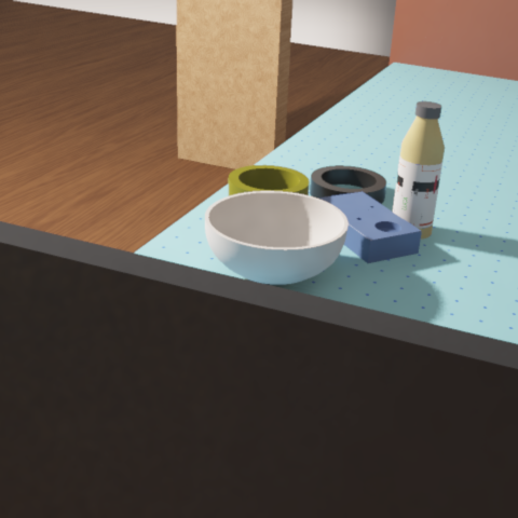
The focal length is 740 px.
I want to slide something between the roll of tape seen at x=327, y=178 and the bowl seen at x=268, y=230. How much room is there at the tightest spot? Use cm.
13.0 centimetres
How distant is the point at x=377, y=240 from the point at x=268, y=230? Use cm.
12.5 centimetres
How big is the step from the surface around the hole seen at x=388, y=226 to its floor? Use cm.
0.9 centimetres
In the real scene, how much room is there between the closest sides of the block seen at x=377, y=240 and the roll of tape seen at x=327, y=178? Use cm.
0.9 centimetres
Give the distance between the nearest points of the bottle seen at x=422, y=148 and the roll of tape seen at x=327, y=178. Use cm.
5.3 centimetres
